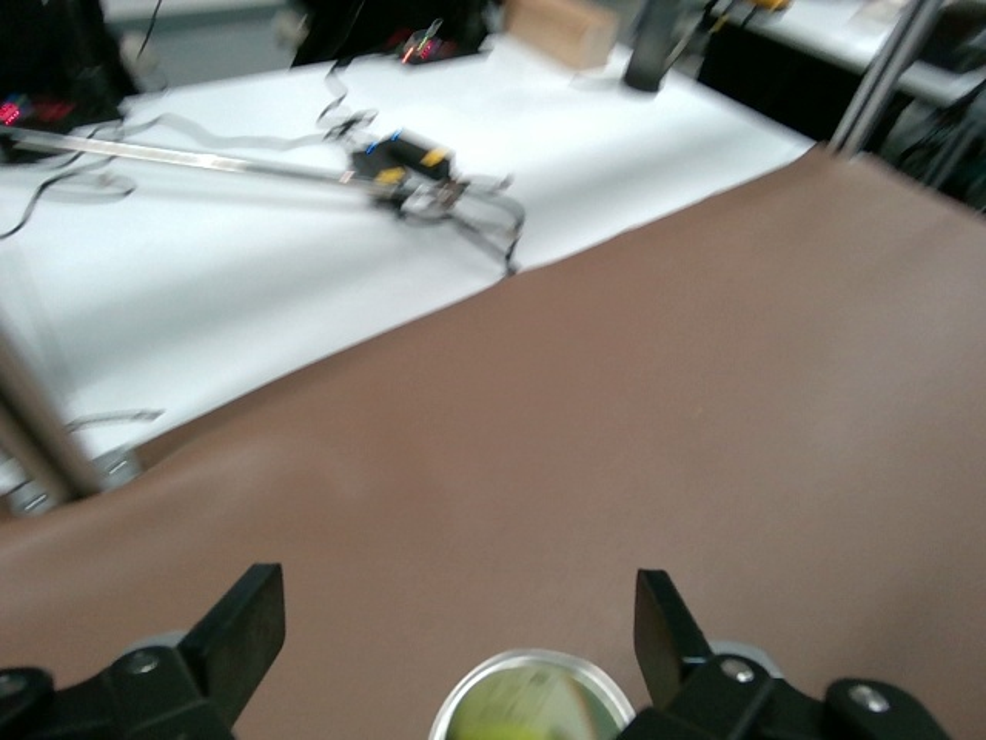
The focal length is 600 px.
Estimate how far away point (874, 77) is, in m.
0.947
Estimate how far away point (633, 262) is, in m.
0.745
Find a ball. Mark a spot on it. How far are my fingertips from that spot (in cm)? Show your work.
Where the fingertips would meet: pixel (460, 602), depth ~ 16.4 cm
Ball: pixel (532, 713), depth ~ 23.3 cm
Ahead = object depth - fingertip depth = 23.3 - 16.4 = 6.9 cm
Right of the fingertips ~ 2.4 cm
Down from the fingertips ~ 7.0 cm
Total distance = sqrt(ahead**2 + right**2 + down**2) = sqrt(6.9**2 + 2.4**2 + 7.0**2) = 10.1 cm
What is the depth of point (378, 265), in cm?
69.9
